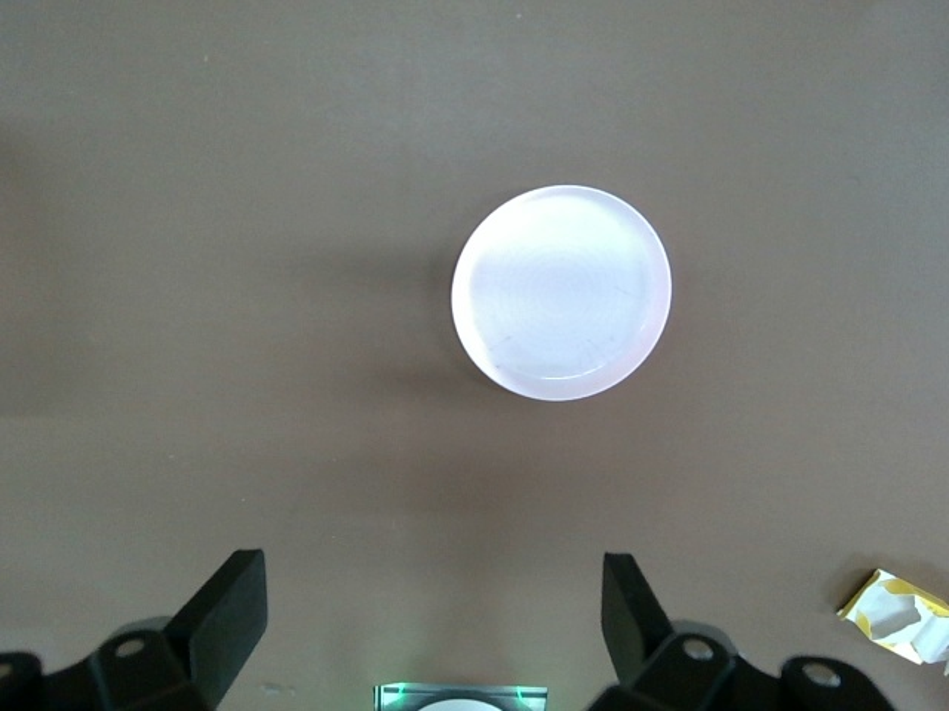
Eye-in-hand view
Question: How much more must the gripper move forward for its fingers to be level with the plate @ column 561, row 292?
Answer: around 343 millimeters

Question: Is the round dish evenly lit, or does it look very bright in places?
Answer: Very bright, almost washed out

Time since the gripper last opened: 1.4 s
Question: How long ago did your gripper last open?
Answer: 1.4 s ago

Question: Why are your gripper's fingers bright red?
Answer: They aren't red; the gripper's fingers are black.

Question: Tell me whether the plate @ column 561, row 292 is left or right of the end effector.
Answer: right

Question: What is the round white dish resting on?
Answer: It is resting on a plain grey-brown surface.

